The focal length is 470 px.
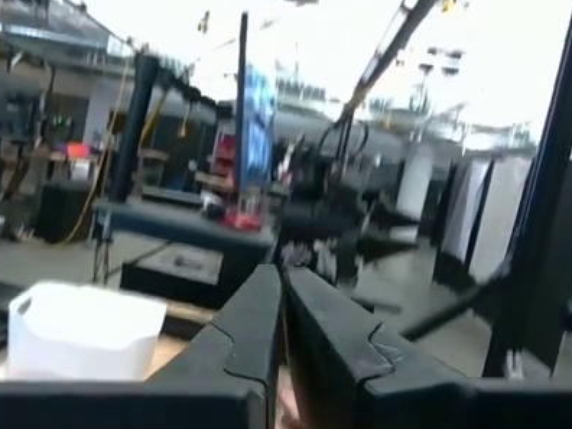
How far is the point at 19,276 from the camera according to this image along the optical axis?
10.832 feet

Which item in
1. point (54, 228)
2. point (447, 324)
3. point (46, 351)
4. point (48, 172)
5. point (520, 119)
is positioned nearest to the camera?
point (46, 351)

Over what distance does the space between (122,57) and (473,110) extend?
3.700 meters

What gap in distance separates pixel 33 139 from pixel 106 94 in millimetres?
1058

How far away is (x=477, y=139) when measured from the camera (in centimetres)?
487.4

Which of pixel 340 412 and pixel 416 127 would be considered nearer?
pixel 340 412

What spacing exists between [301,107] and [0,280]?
297.0cm

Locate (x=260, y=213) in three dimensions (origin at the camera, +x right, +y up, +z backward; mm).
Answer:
(-73, 5, -1296)

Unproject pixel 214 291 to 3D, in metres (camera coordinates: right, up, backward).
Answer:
(-0.185, -0.195, -1.189)

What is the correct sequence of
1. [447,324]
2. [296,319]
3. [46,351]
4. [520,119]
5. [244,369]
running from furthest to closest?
[520,119] → [447,324] → [46,351] → [296,319] → [244,369]

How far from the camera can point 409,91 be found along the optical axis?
15.863ft

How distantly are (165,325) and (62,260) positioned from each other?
3596mm

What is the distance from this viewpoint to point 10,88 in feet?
12.748

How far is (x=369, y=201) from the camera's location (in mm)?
741

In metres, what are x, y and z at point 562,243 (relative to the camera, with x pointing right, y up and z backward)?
(2.120, -0.220, -3.824)

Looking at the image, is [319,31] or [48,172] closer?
[319,31]

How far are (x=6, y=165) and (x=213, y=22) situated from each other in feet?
8.251

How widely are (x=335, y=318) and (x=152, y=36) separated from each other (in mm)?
5084

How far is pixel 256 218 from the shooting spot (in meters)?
1.273

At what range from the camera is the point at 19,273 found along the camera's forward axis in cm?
336.6

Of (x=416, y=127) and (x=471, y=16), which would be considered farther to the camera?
(x=416, y=127)

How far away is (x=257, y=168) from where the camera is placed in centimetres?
128.1

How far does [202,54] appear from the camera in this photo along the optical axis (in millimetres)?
4604
